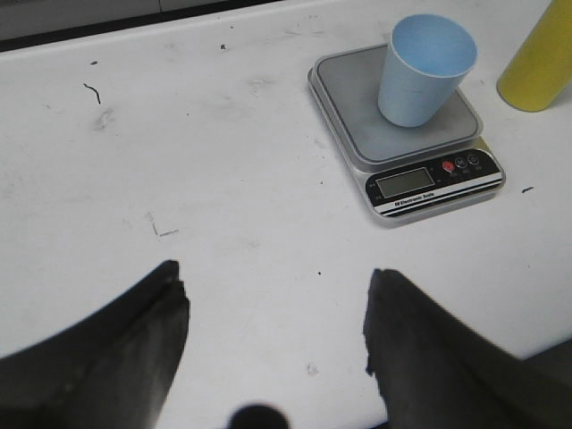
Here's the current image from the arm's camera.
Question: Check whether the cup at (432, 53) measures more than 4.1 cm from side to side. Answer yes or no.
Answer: Yes

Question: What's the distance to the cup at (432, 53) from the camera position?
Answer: 41.7 cm

